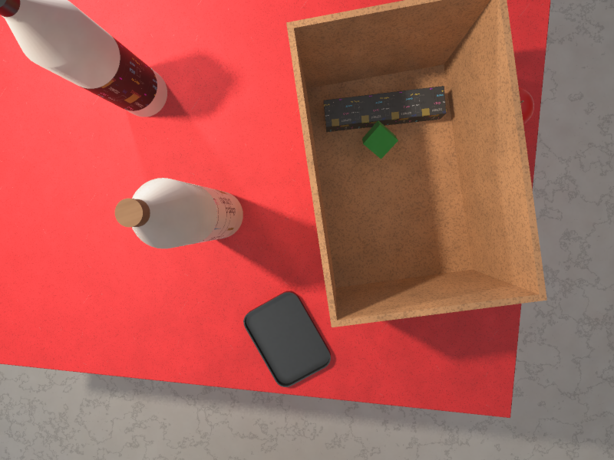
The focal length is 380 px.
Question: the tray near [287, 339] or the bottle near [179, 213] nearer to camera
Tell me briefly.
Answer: It looks like the bottle is nearer.

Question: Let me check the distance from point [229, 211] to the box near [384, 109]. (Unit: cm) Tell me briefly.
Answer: approx 30.9 centimetres

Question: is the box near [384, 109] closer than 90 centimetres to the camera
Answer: Yes.

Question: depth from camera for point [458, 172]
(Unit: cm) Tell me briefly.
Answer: Around 66.1 centimetres.

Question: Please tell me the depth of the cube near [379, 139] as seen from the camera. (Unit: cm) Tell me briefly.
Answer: The camera is 60.4 centimetres from the cube near [379, 139].

